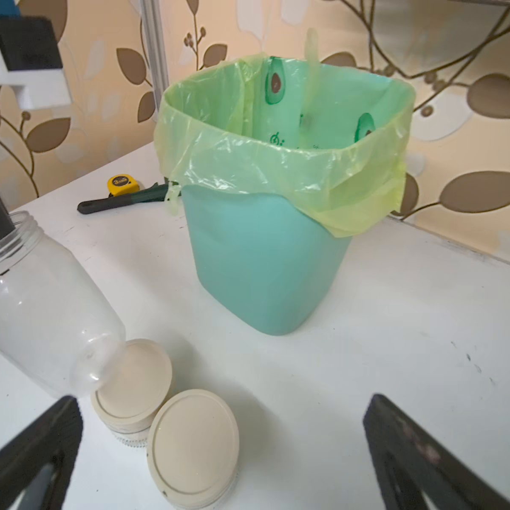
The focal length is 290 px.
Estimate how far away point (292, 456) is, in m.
0.300
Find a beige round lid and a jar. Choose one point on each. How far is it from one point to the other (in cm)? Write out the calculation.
Beige round lid: pixel (194, 443), depth ≈ 24.8 cm
Jar: pixel (26, 273), depth ≈ 20.1 cm
Difference across the image ≈ 18.2 cm
Depth difference = 24.8 - 20.1 = 4.7 cm
Distance = sqrt(difference across the image^2 + depth difference^2) = sqrt(18.2^2 + 4.7^2) = 18.8 cm
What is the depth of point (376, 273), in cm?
46.5
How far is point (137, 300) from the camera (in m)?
0.441
